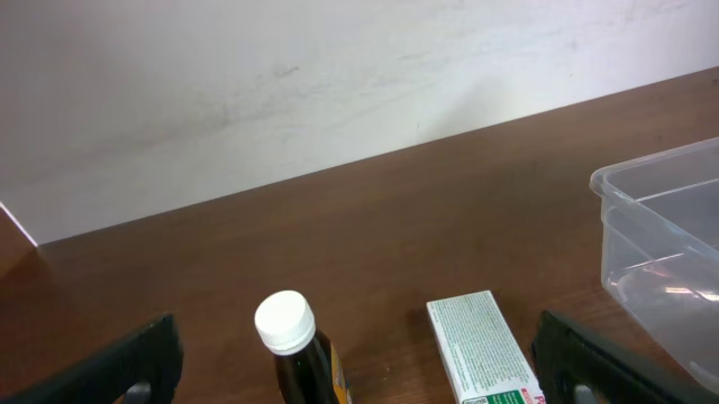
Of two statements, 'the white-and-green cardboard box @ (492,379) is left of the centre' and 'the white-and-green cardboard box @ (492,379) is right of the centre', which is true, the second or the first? The second
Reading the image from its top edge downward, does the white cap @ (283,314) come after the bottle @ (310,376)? No
